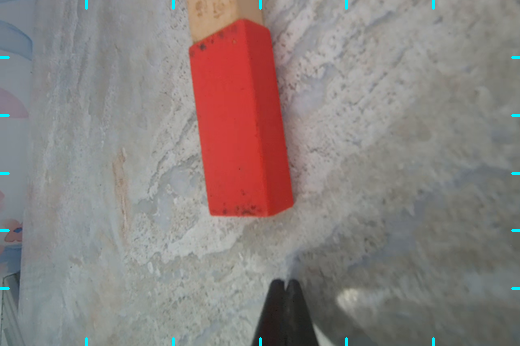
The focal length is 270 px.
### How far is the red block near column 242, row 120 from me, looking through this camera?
Approximately 3.5 inches

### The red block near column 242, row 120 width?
Approximately 1.2 inches

